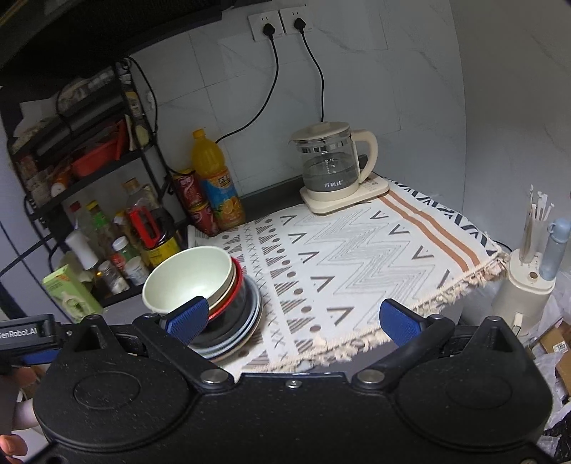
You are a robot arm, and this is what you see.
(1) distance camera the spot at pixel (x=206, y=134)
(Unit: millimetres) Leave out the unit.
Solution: 667
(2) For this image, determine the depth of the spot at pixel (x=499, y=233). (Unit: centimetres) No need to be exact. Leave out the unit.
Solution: 95
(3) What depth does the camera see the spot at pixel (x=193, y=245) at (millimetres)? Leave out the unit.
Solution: 621
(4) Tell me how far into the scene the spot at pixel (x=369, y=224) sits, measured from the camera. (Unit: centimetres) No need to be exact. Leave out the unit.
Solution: 60
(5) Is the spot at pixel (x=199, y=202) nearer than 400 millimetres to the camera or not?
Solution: no
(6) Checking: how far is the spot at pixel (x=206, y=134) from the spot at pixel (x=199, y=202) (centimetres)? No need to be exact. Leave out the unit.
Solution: 19
